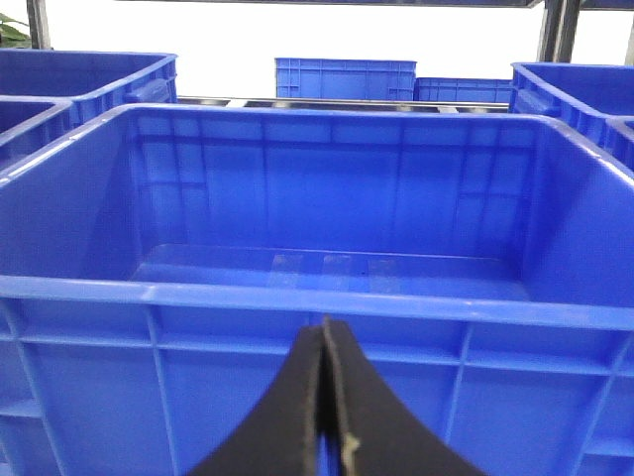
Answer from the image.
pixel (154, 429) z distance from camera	25cm.
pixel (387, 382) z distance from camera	23cm.
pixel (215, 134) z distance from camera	50cm.
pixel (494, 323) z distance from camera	21cm.
